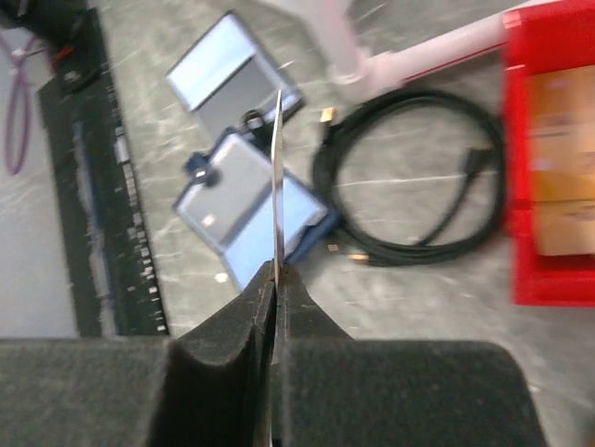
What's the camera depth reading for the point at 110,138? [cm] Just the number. 48.7
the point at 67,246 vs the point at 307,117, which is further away point at 67,246
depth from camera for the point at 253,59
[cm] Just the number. 40.5
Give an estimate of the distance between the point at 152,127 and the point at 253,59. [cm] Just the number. 14.7
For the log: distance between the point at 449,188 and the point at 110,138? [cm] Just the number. 39.4
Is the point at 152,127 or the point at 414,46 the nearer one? point at 414,46
